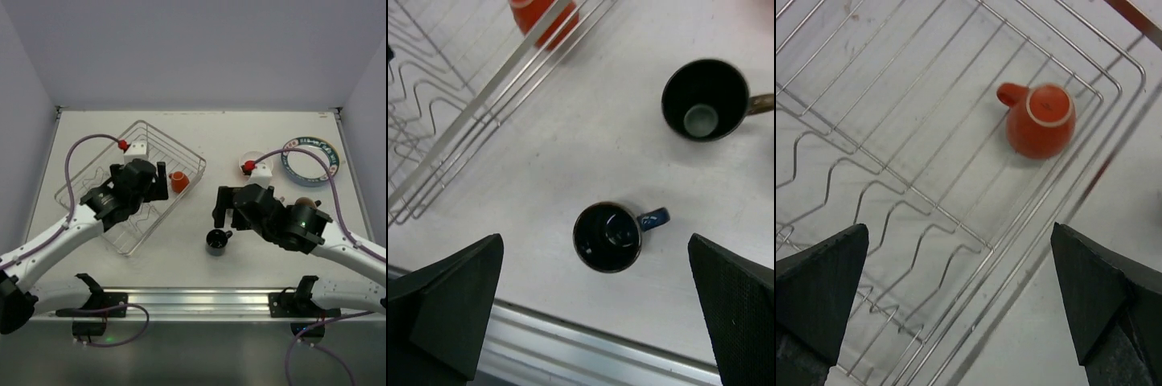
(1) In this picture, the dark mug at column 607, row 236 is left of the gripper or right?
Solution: Right.
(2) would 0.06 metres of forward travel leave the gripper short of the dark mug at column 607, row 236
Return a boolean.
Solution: True
